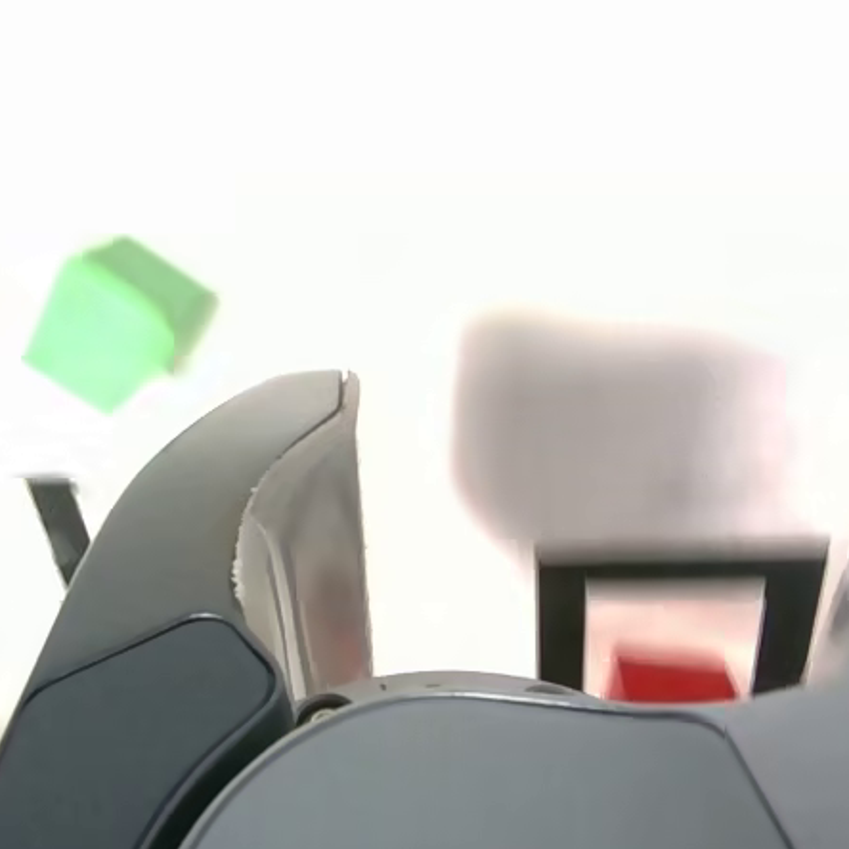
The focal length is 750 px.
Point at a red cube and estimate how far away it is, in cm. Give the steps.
Location: (672, 674)
Endpoints: (613, 675), (733, 683)
Size in pixels = sqrt((733 - 613)^2 + (683 - 675)^2) = 120 px
Actual size: about 4.5 cm
Distance from the camera = focal length * actual size / size in pixels = 750 * 4.5 / 120 = 28.1 cm
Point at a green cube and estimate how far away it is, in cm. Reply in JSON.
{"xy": [115, 322], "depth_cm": 21.1}
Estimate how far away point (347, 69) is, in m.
0.209
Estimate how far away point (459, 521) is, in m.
0.269
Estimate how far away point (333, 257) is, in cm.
23.3
